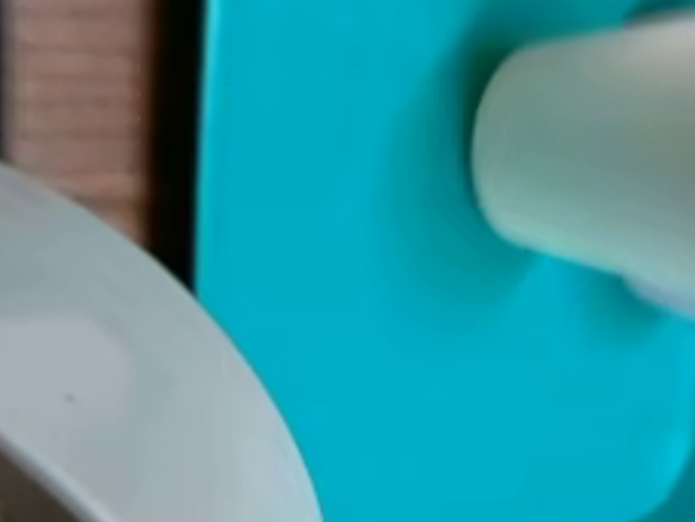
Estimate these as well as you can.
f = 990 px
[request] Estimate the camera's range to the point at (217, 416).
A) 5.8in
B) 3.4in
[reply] B)
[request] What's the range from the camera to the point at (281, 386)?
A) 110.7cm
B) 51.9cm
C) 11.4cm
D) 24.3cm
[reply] D)
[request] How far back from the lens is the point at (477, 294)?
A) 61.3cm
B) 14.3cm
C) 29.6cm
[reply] C)
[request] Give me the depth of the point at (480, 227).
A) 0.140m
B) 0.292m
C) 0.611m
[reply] B)
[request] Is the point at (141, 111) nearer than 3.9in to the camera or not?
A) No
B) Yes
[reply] A)
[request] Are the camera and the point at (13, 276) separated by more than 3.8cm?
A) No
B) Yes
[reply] B)
